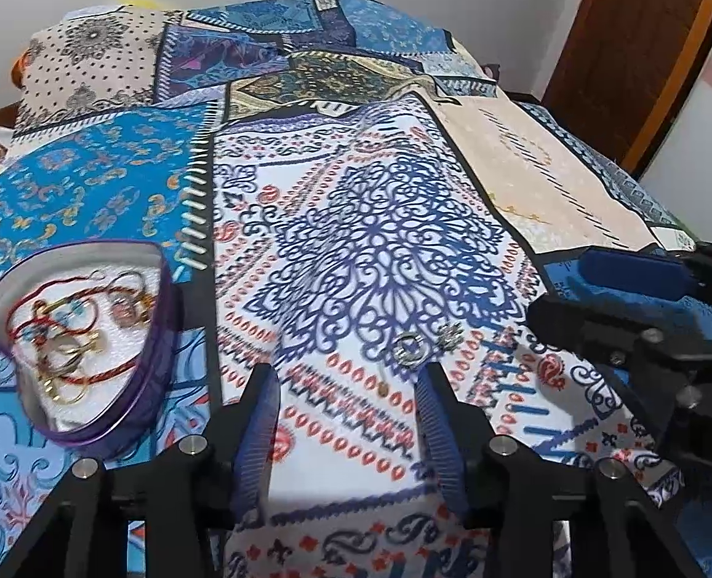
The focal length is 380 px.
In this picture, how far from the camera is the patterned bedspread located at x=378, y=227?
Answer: 0.168 m
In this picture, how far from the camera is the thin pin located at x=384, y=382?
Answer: 0.128 m
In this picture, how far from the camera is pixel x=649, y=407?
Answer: 0.078 m
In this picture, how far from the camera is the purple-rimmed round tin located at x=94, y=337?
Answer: 0.133 m
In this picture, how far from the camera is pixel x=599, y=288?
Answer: 0.157 m
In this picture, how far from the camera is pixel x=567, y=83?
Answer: 1.623 m
